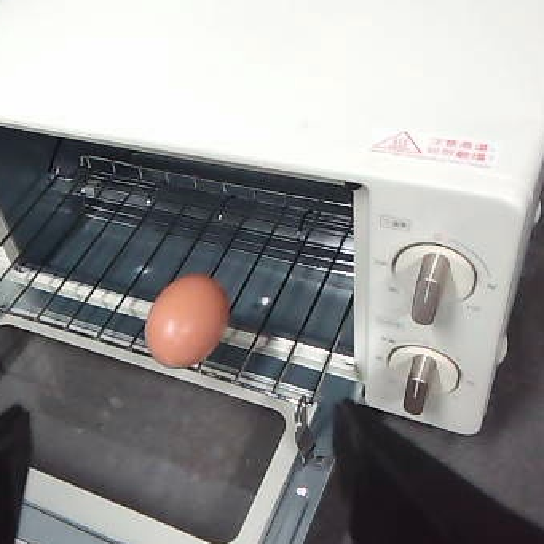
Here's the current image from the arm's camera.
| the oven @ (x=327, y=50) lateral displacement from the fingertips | Right: 8 centimeters |
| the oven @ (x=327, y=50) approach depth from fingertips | 30 centimeters |
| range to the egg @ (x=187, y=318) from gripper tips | 29 centimeters |
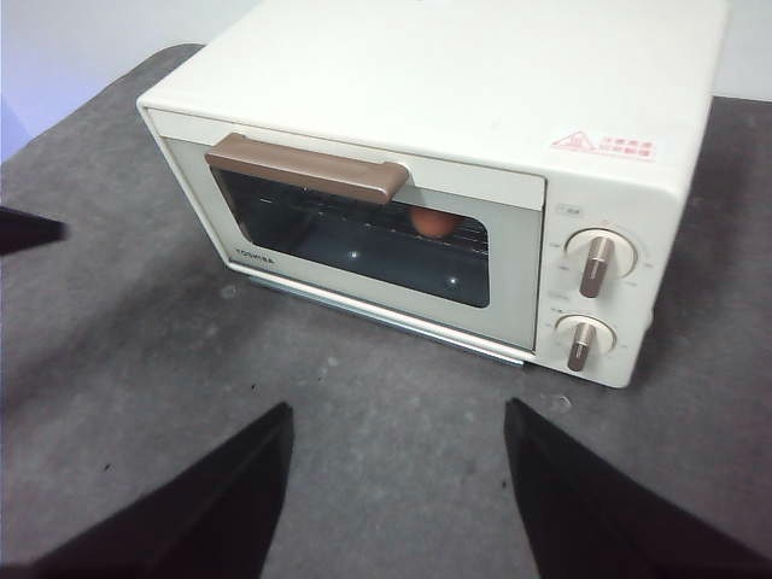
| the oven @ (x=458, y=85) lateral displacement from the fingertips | Right: 4 centimeters |
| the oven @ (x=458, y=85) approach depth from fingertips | 25 centimeters |
